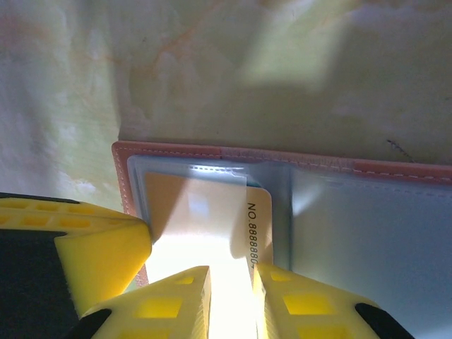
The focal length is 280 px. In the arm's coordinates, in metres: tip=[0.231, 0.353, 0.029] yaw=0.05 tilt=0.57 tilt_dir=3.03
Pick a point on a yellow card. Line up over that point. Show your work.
Yellow card: pixel (205, 212)
Where the gripper would land: (246, 261)
Gap right in the picture ≈ -0.016 m
Gap up in the picture ≈ 0.016 m
Picture right, in the arm's axes = (cos(yaw), sin(yaw)) = (cos(0.05), sin(0.05)) = (0.999, 0.050)
Picture up, in the arm's axes = (-sin(yaw), cos(yaw)) = (-0.050, 0.999)
Move = gap right · picture right + gap up · picture up = -0.016 · (0.999, 0.050) + 0.016 · (-0.050, 0.999) = (-0.017, 0.015) m
New position = tip + move = (0.231, 0.353) + (-0.017, 0.015) = (0.214, 0.368) m
Length of the move = √((-0.017)² + 0.015²) = 0.023 m
Lined up before the move (within 0.02 m)? 0.023 ≥ 0.02, so no
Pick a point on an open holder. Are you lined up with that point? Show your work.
Open holder: pixel (367, 232)
Where the gripper would land: (246, 261)
Gap right in the picture ≈ 0.037 m
Gap up in the picture ≈ 0.021 m
Picture right, in the arm's axes = (cos(yaw), sin(yaw)) = (cos(0.05), sin(0.05)) = (0.999, 0.050)
Picture up, in the arm's axes = (-sin(yaw), cos(yaw)) = (-0.050, 0.999)
Move = gap right · picture right + gap up · picture up = 0.037 · (0.999, 0.050) + 0.021 · (-0.050, 0.999) = (0.036, 0.023) m
New position = tip + move = (0.231, 0.353) + (0.036, 0.023) = (0.267, 0.376) m
Length of the move = √(0.036² + 0.023²) = 0.043 m
Lined up (within 0.02 m)? 0.043 ≥ 0.02, so no
